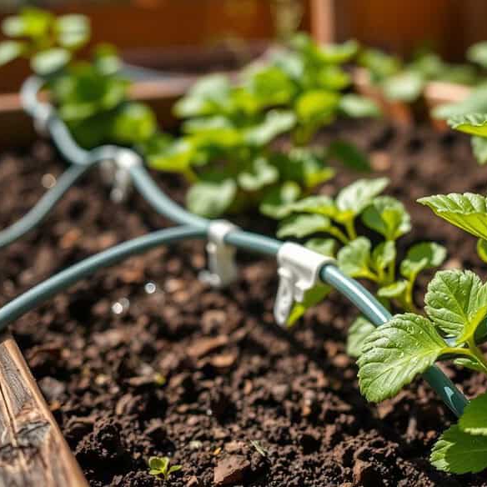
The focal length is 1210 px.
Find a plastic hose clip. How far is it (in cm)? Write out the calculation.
Location: (295, 277)
Endpoints: (278, 323), (307, 248)
Apparent size = √((307 - 278)² + (323 - 248)²) = 80 px
Real size ≈ 5.0 cm
Distance from the camera = focal length · real size / apparent size = 1210 · 5.0 / 80 = 75.6 cm
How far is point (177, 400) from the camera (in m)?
0.774
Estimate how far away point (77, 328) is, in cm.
87.2
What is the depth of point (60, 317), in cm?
88.1
